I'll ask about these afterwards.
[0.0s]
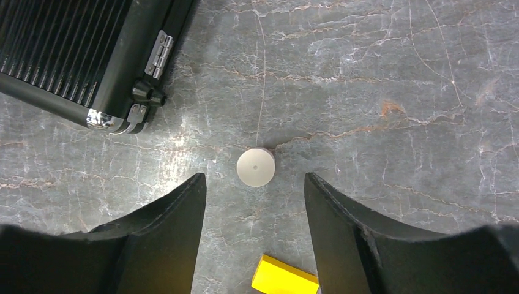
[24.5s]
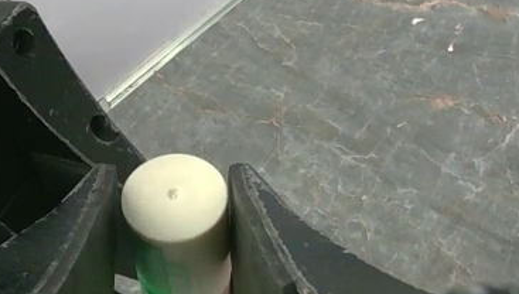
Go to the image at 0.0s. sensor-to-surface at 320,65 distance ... 219 mm.
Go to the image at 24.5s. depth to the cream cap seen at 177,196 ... 132 mm.
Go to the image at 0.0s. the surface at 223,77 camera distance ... 224 mm.
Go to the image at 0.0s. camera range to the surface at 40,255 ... 39 mm.
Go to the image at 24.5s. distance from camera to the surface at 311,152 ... 558 mm.
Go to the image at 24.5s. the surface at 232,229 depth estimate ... 132 mm.
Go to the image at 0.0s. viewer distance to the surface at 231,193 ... 226 mm.
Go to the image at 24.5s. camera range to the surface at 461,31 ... 561 mm.
